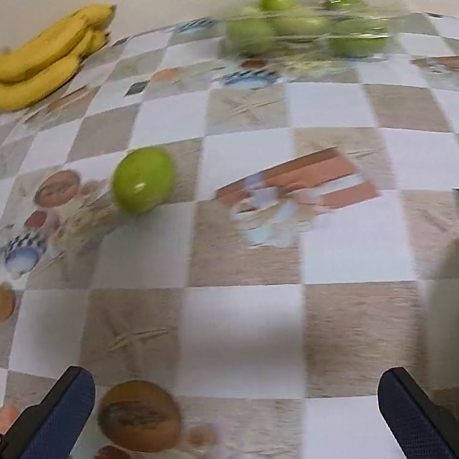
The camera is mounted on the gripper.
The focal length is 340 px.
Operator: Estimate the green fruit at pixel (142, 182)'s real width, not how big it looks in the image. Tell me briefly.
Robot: To fit around the green fruit at pixel (142, 182), the fingers should spread 4.5 cm.
